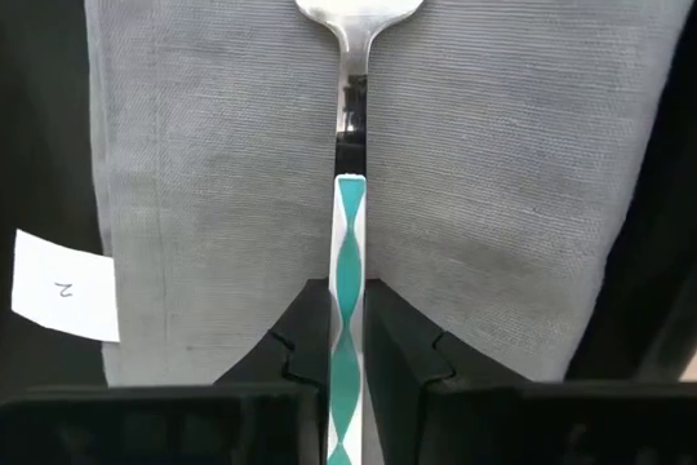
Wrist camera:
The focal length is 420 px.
Q: When listing objects in order starting from the image's right edge, does the white tag @ (x=63, y=284) come before or after the gripper?
A: after
Q: Suppose the white tag @ (x=63, y=284) moved straight down the image without any sideways drift. Would it end up in the right half of the frame?
A: no
